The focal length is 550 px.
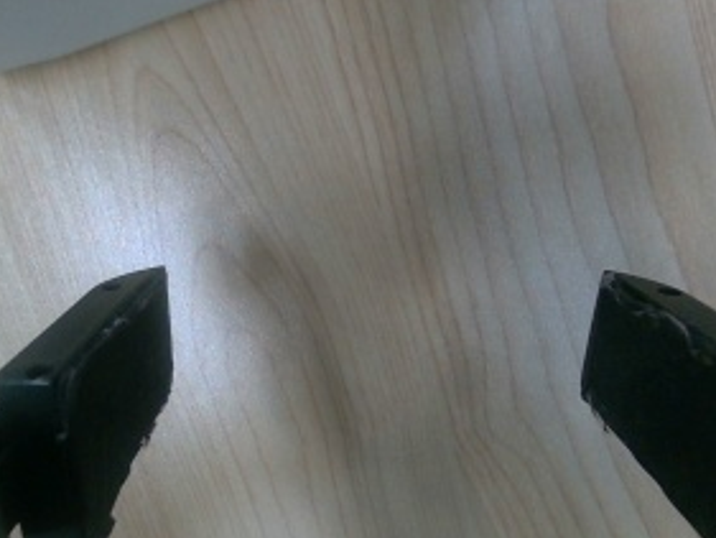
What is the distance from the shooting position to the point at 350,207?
140 mm

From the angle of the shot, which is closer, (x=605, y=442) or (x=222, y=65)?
(x=222, y=65)

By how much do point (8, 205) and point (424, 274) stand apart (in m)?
0.106

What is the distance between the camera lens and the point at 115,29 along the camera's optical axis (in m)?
0.120

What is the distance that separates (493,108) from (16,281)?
0.127 meters

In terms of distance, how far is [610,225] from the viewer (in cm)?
14.6

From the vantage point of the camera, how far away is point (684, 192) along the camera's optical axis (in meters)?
0.147

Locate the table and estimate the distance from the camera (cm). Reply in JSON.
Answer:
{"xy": [396, 164], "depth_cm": 14.0}

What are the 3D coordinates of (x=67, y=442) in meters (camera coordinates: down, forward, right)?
(0.020, 0.062, -0.034)

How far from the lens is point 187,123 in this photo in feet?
0.439

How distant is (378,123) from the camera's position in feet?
0.452

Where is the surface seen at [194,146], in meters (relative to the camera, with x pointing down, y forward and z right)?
(-0.030, 0.135, -0.040)

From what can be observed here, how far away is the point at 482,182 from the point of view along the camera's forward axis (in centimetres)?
14.2

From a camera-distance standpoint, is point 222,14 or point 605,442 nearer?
point 222,14

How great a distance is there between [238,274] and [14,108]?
2.66 inches

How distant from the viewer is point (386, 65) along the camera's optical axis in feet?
0.447

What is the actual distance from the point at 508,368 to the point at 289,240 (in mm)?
67
